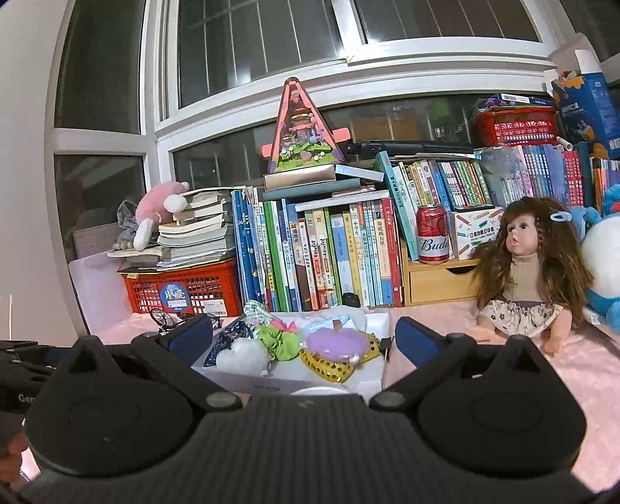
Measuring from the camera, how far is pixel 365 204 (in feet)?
1.952

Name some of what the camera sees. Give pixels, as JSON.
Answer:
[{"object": "wide white-framed window", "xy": [271, 58]}, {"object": "plain pale wall", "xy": [27, 193]}]

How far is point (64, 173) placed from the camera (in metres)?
0.553

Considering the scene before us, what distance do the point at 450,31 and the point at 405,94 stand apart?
357 mm

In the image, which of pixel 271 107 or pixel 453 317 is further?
pixel 271 107

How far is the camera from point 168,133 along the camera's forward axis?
2.858 ft

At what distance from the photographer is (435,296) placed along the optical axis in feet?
1.808

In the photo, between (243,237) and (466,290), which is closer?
(466,290)

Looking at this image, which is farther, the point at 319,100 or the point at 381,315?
the point at 319,100

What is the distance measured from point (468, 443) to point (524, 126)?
2.332 feet

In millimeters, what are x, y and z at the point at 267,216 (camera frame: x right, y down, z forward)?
(-84, -65, 628)

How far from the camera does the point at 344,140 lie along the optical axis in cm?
65.2

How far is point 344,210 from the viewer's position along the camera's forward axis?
61.6 cm

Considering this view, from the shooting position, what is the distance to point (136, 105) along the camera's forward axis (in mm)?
810

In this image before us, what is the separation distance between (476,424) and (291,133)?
0.707 m

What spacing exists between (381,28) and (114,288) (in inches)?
44.77

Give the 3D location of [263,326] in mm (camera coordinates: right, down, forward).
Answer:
(-71, 133, 464)

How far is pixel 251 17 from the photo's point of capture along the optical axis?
0.813m
